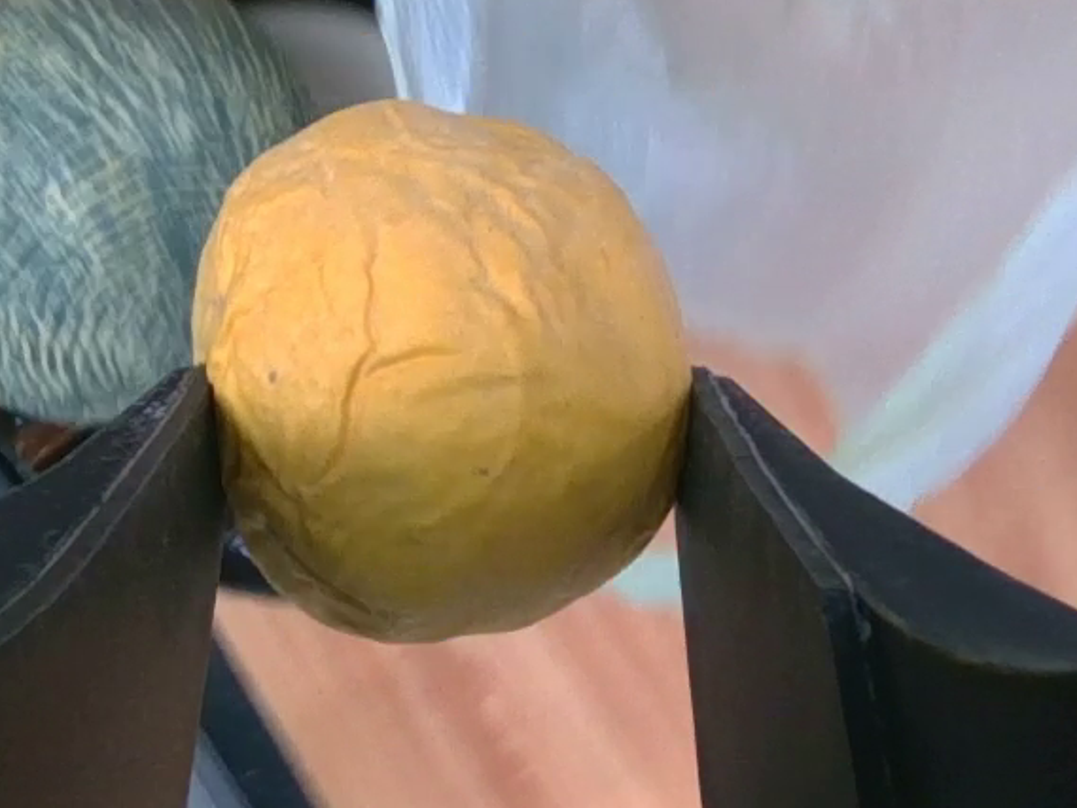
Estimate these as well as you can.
<question>Which vertical line of a 3x3 composition grid lies closer to the netted grey-green melon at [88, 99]: left or right?
A: right
B: left</question>
<answer>B</answer>
<question>To approach the netted grey-green melon, should a gripper at the image's centre head right or left in the picture?
A: left
B: right</question>
<answer>A</answer>
